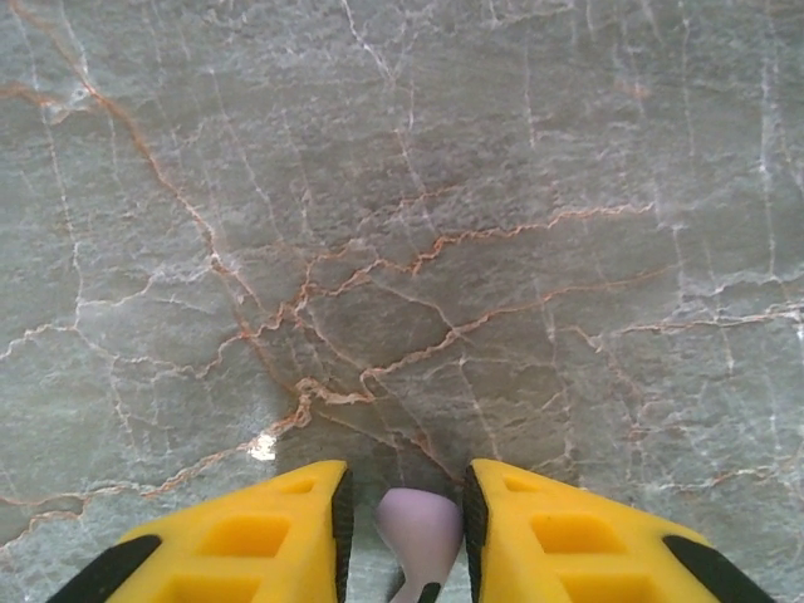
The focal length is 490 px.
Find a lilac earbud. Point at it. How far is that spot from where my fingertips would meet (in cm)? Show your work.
Where the fingertips would meet: at (409, 482), depth ≈ 9.3 cm
Lilac earbud: at (420, 524), depth ≈ 8.8 cm
Forward = object depth − fingertip depth = 8.8 − 9.3 = -0.5 cm
Right of the fingertips ≈ 0.2 cm
Down from the fingertips ≈ 0.6 cm
Distance = √(forward² + right² + down²) = √((-0.5)² + 0.2² + 0.6²) = 0.8 cm
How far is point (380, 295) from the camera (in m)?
0.087
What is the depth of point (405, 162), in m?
0.083
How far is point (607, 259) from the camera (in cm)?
8.3
